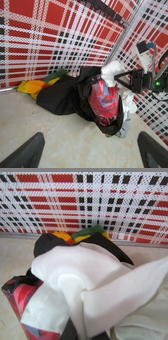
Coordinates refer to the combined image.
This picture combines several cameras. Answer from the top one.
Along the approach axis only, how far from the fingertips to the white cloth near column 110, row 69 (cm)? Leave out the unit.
29.8
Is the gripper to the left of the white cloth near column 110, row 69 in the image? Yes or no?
yes
